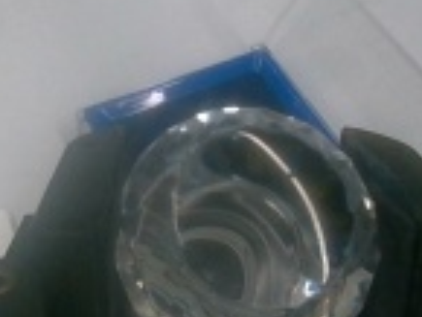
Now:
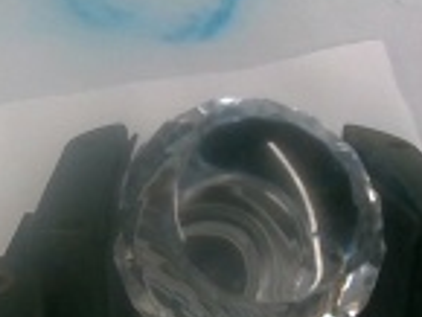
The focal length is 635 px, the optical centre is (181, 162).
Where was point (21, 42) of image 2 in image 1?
out of view
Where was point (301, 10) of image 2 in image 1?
out of view
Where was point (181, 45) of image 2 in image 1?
out of view
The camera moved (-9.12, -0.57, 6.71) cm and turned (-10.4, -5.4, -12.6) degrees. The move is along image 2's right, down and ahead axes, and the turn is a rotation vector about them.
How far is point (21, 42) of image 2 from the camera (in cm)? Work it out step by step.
Match in image 1: out of view, so can't triangulate
Depth by eye ≈ 15.5 cm
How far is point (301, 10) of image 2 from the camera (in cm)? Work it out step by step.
Match in image 1: out of view, so can't triangulate
Depth by eye ≈ 16.9 cm
